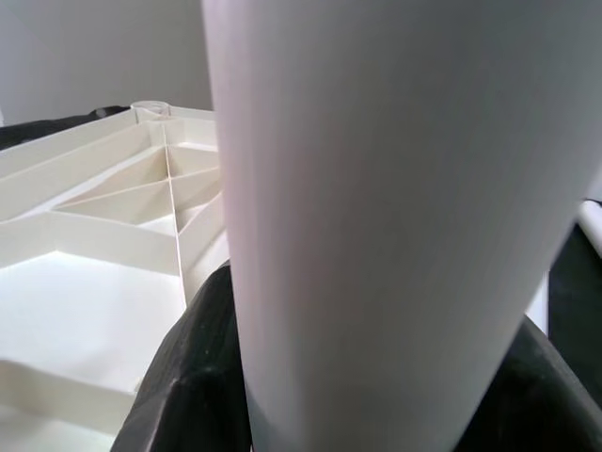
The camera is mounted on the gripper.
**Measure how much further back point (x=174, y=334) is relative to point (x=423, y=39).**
0.023 m

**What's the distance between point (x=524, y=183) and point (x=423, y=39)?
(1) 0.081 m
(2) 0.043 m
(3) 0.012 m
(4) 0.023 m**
(4)

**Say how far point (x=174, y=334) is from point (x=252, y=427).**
0.021 m

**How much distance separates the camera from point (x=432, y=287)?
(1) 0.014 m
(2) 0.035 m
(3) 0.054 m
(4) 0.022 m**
(3)

